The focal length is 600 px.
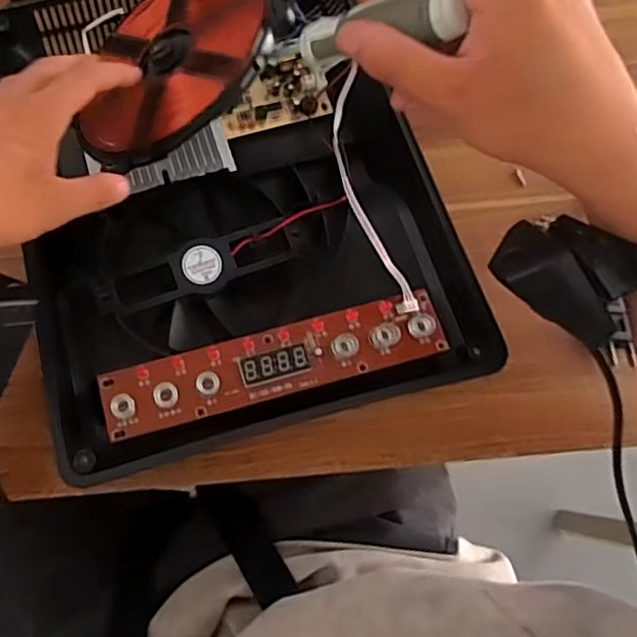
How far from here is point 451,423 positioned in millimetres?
442

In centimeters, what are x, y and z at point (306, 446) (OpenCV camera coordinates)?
(-1.4, 7.9, 40.8)

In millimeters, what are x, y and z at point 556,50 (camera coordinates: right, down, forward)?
(87, -104, 242)

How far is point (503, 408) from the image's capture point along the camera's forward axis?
0.451 meters

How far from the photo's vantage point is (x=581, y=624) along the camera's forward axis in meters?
0.382

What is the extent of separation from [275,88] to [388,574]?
347 mm

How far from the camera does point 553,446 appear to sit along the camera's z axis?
45.2 centimetres

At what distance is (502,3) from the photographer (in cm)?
23.6

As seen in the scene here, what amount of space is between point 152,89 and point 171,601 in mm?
381

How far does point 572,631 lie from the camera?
380mm

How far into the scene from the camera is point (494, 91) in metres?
0.255

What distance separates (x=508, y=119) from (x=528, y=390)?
23.8 centimetres

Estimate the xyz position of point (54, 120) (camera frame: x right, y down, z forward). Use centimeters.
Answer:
(-13.1, -9.8, 26.8)

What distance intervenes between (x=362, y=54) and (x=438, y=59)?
1.27 inches

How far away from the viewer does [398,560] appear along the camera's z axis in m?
0.500

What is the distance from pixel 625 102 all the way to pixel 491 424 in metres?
0.246

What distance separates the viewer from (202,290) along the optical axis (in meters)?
0.380
